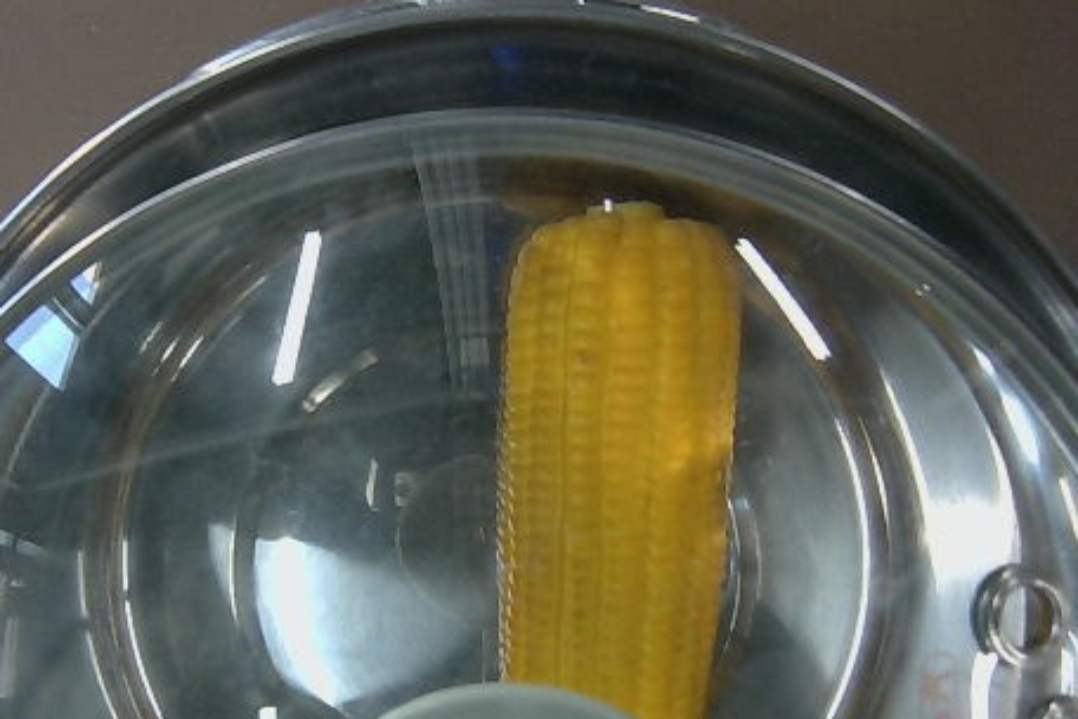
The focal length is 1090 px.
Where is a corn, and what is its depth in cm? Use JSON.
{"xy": [622, 320], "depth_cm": 21.8}
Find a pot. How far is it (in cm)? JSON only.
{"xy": [171, 533], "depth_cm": 26.5}
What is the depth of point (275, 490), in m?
0.279
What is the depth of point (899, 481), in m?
0.238
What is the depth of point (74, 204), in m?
0.185
